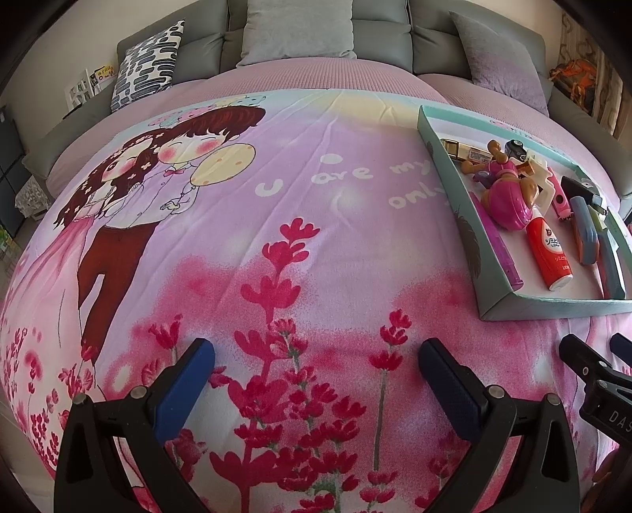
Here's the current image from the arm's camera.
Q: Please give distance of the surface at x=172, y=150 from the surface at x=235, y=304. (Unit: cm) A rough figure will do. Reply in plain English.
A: The real-world distance between the surface at x=172, y=150 and the surface at x=235, y=304 is approximately 23 cm.
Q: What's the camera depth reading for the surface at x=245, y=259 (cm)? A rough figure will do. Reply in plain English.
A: The range from the camera to the surface at x=245, y=259 is 14 cm.
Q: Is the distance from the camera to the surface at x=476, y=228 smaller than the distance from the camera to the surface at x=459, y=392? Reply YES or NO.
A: NO.
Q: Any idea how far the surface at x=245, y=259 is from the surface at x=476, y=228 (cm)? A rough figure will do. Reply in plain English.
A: distance from the surface at x=245, y=259 to the surface at x=476, y=228 is roughly 13 cm
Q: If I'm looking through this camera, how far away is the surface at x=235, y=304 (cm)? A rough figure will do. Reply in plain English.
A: Measured from the camera, the surface at x=235, y=304 is 12 cm away.
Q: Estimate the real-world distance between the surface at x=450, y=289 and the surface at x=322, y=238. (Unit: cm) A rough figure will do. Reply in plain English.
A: distance from the surface at x=450, y=289 to the surface at x=322, y=238 is roughly 8 cm
